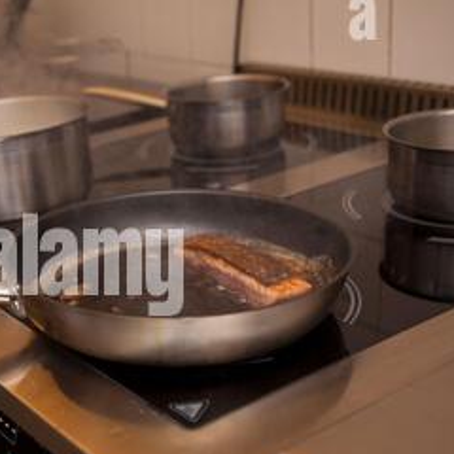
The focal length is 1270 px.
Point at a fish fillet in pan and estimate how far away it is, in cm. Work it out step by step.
Position in the image: (252, 267)
Edge pixels: (184, 250), (316, 284)
Size in pixels = √((316 − 184)² + (284 − 250)²) = 136 px
Physical size ≈ 12.1 cm
Depth = focal length × physical size / size in pixels = 1270 × 12.1 / 136 = 113.0 cm
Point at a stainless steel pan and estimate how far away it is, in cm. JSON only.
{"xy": [144, 328], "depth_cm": 97.4}
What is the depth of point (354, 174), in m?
1.392
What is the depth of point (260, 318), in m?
0.973
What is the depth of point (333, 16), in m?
1.539
